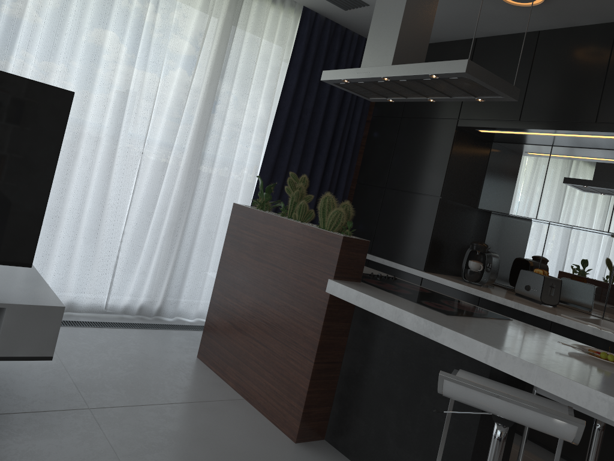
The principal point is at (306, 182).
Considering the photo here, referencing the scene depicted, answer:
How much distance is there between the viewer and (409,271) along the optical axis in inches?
157

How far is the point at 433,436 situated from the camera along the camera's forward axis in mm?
2066

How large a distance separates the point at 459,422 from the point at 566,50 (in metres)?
2.49

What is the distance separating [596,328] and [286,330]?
1715 millimetres

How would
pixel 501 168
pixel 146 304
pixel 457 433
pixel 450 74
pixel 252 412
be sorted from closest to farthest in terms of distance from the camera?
pixel 457 433
pixel 450 74
pixel 252 412
pixel 146 304
pixel 501 168

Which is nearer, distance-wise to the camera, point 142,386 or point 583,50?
point 142,386

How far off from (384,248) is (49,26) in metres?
2.83

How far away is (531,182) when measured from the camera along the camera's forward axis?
3.91 metres

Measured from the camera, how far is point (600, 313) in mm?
3554

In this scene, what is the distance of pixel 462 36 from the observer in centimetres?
401

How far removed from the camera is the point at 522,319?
10.7 feet

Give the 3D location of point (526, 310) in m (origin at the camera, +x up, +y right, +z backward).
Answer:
(-0.78, 1.34, -3.23)

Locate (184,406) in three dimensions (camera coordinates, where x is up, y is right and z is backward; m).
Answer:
(-1.06, -0.58, -2.51)

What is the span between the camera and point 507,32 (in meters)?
3.73

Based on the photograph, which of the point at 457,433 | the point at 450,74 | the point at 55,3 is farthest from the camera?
the point at 55,3

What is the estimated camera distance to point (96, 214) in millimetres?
3454

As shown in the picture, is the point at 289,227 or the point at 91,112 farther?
the point at 91,112

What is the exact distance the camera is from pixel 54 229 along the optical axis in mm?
3298

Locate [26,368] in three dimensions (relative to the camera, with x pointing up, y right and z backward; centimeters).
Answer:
(-88, -134, -253)

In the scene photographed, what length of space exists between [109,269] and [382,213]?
213 cm

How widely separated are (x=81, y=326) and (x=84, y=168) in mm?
991

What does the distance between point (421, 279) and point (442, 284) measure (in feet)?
0.71

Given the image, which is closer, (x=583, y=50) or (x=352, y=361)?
(x=352, y=361)
